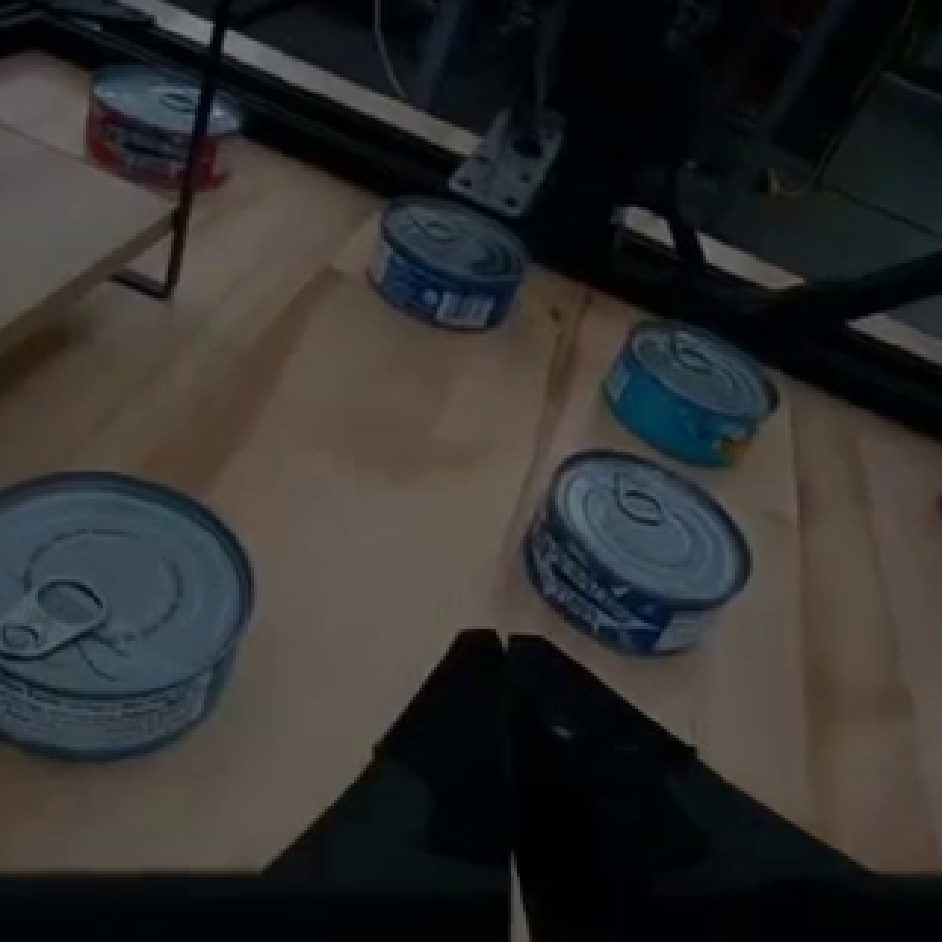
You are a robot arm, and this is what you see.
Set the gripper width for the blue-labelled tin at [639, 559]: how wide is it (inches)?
Close to 3.0 inches.
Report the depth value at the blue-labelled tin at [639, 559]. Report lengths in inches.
Approximately 14.0 inches.
